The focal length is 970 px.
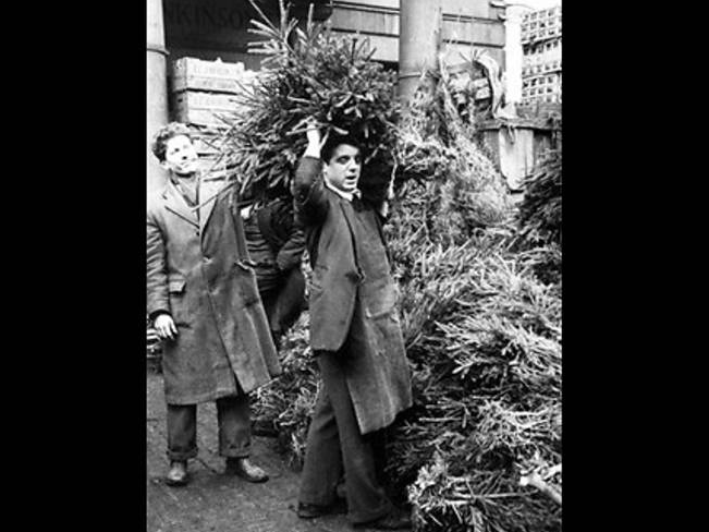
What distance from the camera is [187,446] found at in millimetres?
3716

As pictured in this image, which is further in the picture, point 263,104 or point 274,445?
point 274,445

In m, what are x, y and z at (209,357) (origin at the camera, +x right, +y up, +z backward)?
(-0.57, -0.36, -3.80)

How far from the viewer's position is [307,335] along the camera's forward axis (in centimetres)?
412

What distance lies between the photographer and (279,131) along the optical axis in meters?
3.51

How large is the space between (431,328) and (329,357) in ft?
1.85

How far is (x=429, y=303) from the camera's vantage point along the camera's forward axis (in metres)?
4.07

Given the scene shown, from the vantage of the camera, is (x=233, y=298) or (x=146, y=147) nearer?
(x=146, y=147)

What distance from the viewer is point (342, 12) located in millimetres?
3644

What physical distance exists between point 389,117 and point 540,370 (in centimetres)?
110

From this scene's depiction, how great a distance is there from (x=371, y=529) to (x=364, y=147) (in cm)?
142

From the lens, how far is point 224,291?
3.79 meters

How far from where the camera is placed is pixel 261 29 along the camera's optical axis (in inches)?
138

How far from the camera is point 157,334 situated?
3751mm

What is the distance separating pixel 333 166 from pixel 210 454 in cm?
128

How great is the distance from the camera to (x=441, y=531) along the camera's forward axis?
3.56 metres

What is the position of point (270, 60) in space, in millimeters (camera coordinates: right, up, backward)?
(-301, 737, -3505)

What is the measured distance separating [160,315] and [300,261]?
62cm

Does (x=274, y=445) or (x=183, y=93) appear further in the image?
(x=274, y=445)

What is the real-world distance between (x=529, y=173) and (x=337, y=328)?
0.98 metres

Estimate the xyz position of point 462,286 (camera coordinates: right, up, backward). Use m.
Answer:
(0.44, -0.08, -3.99)
